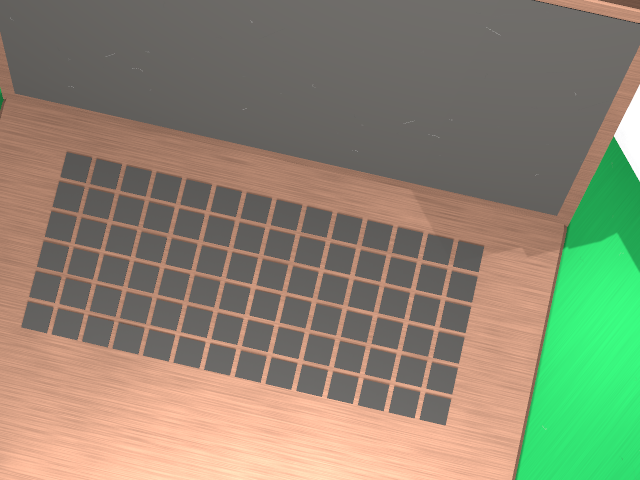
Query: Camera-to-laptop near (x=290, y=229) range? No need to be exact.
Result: Approx. 864 mm
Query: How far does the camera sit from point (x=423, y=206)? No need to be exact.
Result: Approx. 866 mm
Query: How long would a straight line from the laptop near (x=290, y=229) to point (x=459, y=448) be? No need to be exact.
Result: Approx. 167 mm
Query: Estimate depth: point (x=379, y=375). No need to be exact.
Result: Approx. 850 mm
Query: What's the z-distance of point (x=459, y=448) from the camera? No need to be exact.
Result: Approx. 845 mm
